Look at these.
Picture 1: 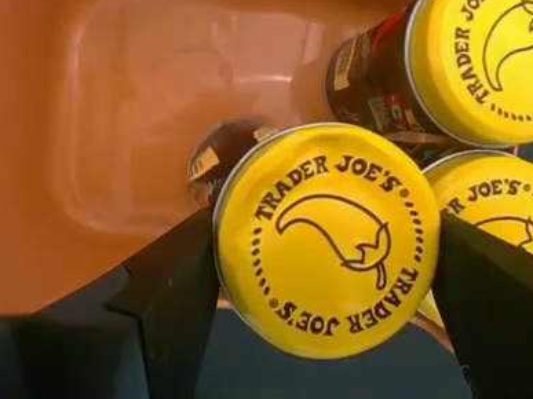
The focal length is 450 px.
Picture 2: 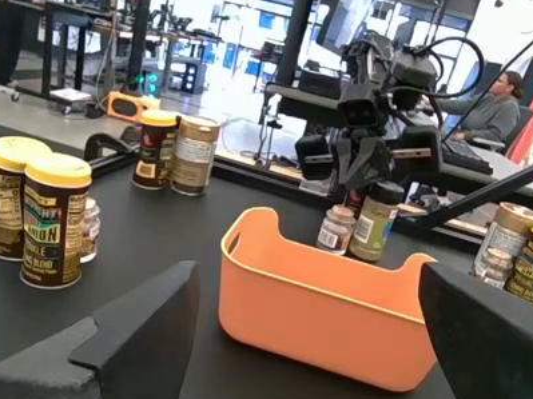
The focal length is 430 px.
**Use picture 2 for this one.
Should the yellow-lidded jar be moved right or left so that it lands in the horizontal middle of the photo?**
Right

